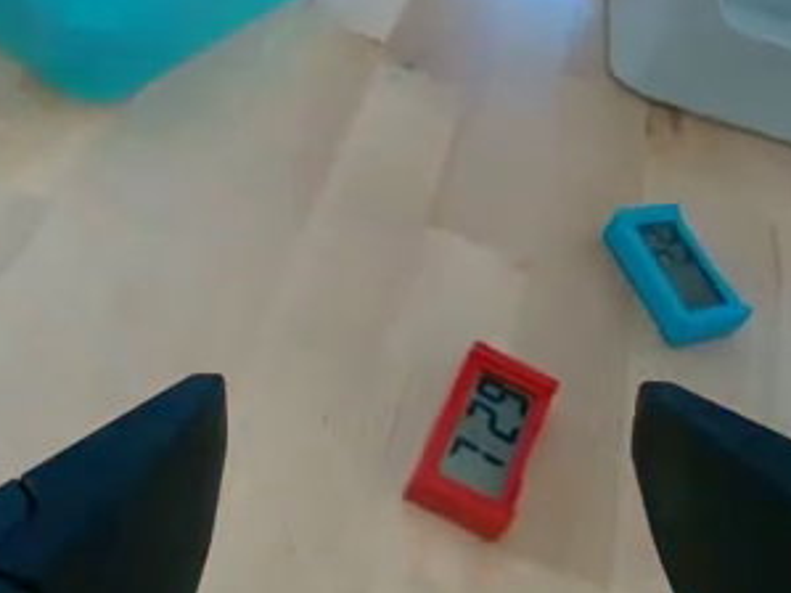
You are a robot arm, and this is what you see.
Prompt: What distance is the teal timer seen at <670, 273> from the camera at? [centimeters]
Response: 36.1

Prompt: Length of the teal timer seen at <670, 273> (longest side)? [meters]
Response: 0.066

